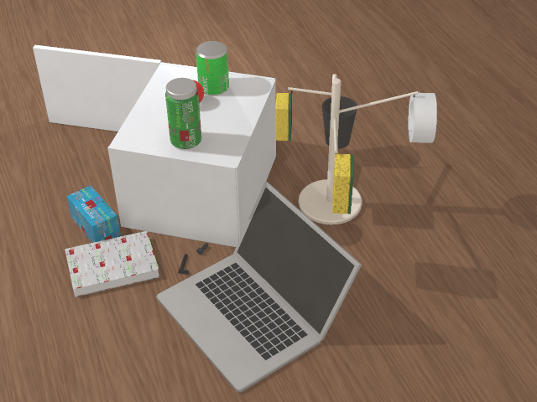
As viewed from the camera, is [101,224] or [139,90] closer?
[101,224]

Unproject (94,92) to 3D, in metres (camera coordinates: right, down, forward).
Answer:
(-0.458, -0.286, 2.310)

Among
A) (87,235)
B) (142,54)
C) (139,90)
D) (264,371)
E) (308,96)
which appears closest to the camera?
(264,371)

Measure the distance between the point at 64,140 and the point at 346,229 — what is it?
0.82m

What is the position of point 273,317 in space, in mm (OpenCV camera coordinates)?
(10, 251, 1884)

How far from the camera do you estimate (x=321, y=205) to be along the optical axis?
7.029 ft

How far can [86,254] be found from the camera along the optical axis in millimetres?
2010

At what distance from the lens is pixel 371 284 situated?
197.0cm

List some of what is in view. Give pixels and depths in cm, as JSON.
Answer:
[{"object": "can", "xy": [212, 67], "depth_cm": 203.5}, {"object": "sponge", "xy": [284, 116], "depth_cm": 192.4}]

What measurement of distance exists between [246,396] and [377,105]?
3.404 feet

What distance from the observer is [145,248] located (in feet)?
6.64

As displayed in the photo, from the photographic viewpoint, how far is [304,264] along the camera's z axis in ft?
6.13

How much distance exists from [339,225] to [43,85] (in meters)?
0.88

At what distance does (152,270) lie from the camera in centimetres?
197.0

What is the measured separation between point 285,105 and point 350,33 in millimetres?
914

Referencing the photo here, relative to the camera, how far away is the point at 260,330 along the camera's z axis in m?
1.86

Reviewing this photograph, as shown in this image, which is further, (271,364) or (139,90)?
(139,90)

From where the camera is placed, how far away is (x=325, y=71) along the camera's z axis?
8.507ft
